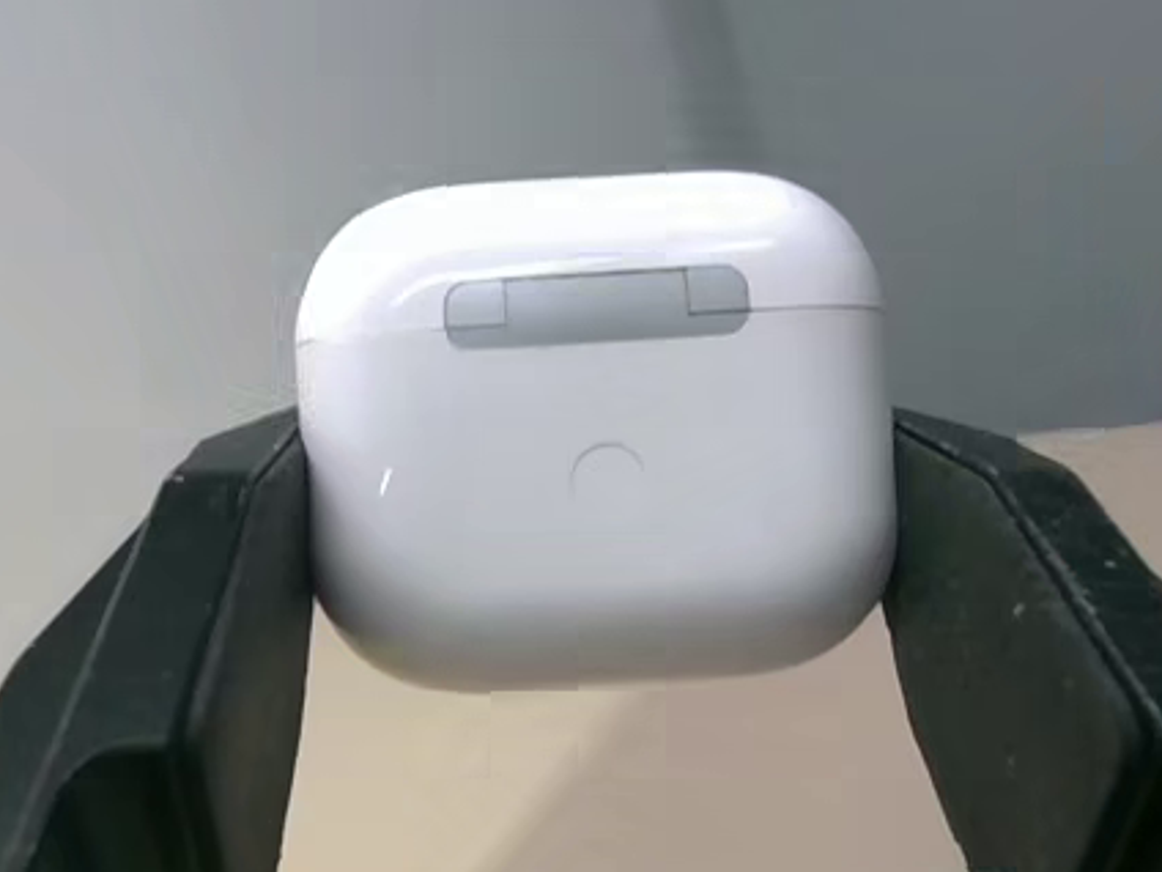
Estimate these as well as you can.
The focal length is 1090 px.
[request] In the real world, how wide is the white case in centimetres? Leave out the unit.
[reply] 4.7
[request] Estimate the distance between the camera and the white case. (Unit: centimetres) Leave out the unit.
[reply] 8.6
